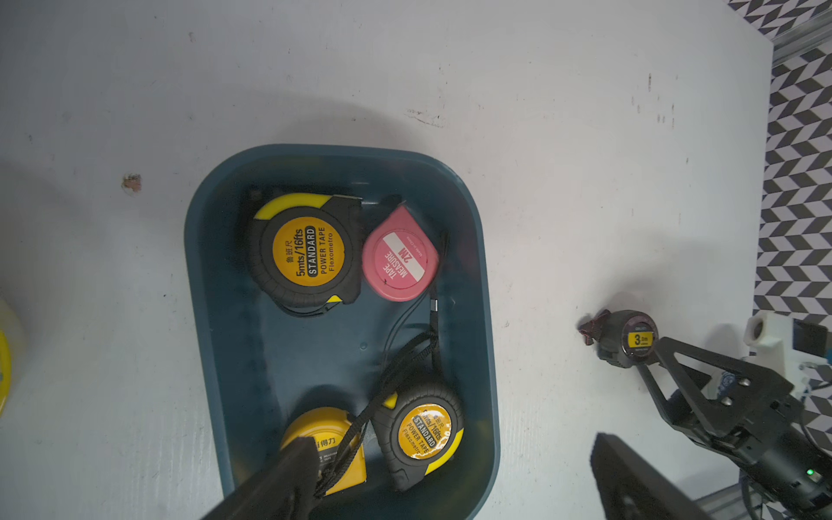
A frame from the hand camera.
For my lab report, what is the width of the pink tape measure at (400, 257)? Best guess: 5.7 centimeters.
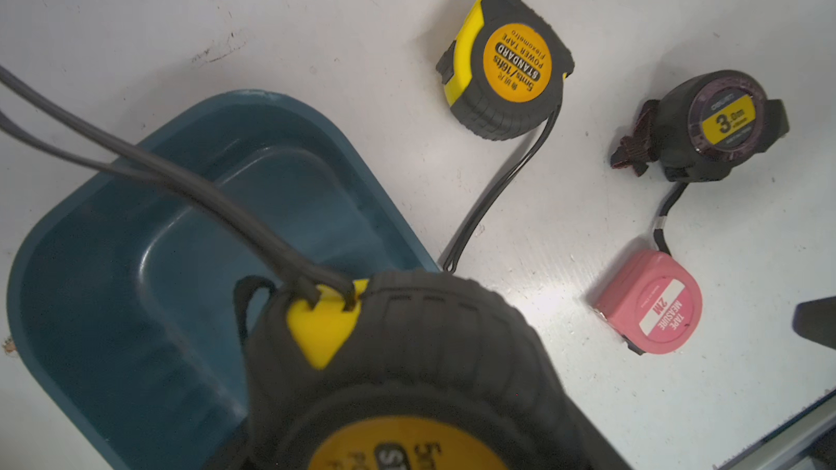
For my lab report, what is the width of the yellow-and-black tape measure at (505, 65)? Best guess: 6.9 centimeters.
